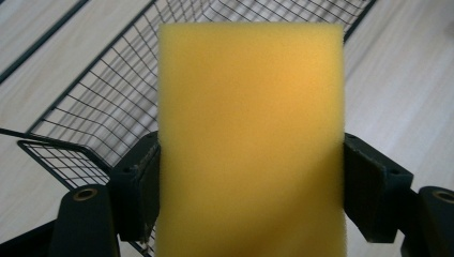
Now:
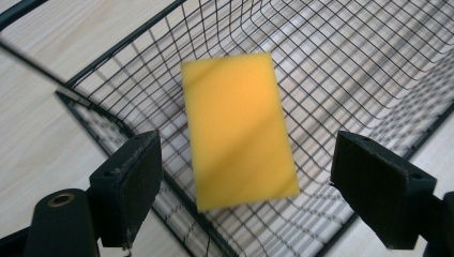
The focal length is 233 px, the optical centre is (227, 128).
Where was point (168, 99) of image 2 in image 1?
[117, 123]
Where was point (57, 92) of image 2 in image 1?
[17, 142]
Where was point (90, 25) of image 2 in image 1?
[46, 73]
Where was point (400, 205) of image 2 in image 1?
on the gripper
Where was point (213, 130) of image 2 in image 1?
hidden
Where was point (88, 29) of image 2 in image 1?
[45, 77]
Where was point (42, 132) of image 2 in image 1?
[22, 167]
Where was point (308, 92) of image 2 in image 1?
hidden
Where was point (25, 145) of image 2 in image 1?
[10, 179]
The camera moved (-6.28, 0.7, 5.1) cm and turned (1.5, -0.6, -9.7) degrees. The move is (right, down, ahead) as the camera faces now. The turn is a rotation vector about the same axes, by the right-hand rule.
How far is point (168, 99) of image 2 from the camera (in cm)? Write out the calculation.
Same point in image 1: (117, 123)
Lens distortion: small
Corrected for the turn = (117, 123) rotated by (-1.5, 0.6, 9.7) degrees = (122, 111)
Parallax in x = 122 − 168 = -46 px
Pixels from centre = 122 − 227 = -105 px
Depth = (focal length × move right − pixels from centre × move ahead) / parallax = (233 × (-6.28) − (-105) × 5.1) / (-46) = (-1463.24 − (-535.5)) / (-46) = -927.74 / (-46) = 20.2 cm
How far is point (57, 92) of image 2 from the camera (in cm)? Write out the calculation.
Same point in image 1: (17, 142)
Lens distortion: small
Corrected for the turn = (17, 142) rotated by (-1.5, 0.6, 9.7) degrees = (22, 113)
Parallax in x = 22 − 57 = -35 px
Pixels from centre = 22 − 227 = -205 px
Depth = (focal length × move right − pixels from centre × move ahead) / parallax = (233 × (-6.28) − (-205) × 5.1) / (-35) = (-1463.24 − (-1045.5)) / (-35) = -417.74 / (-35) = 11.9 cm
